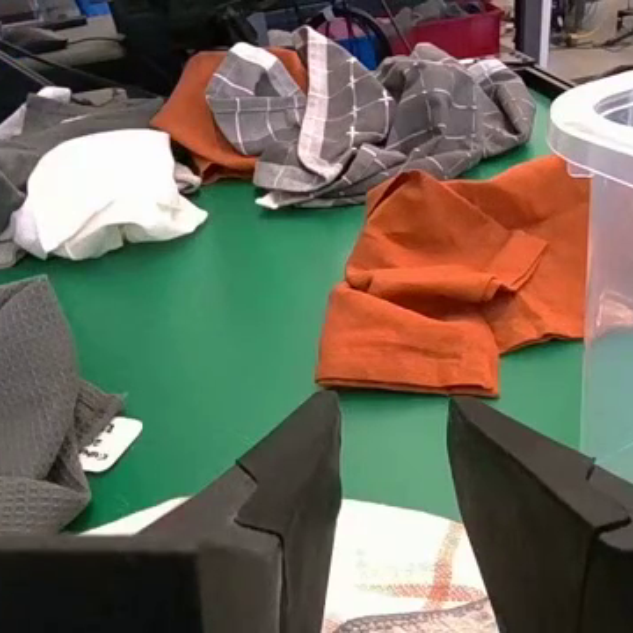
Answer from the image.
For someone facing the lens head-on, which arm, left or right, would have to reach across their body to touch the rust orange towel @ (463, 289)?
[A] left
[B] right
B
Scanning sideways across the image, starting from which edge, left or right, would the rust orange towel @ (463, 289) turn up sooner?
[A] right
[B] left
A
